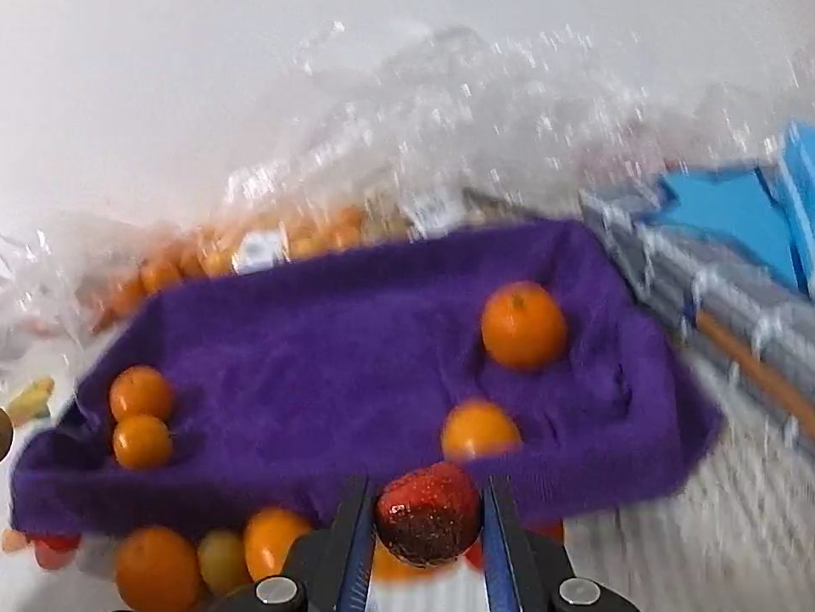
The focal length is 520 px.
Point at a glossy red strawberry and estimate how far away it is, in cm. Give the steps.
Position in the image: (428, 519)
Edges: (414, 472), (444, 562)
Apparent span = √((444 − 414)² + (562 − 472)²) = 95 px
Physical span ≈ 2.0 cm
Distance = focal length × physical span ÷ apparent span = 520 × 2.0 ÷ 95 = 10.9 cm
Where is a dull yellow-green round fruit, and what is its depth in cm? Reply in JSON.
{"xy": [221, 550], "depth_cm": 18.5}
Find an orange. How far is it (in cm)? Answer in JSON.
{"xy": [155, 561], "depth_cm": 17.5}
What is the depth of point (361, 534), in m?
0.09
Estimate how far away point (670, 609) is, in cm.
14.9
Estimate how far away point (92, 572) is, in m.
0.21
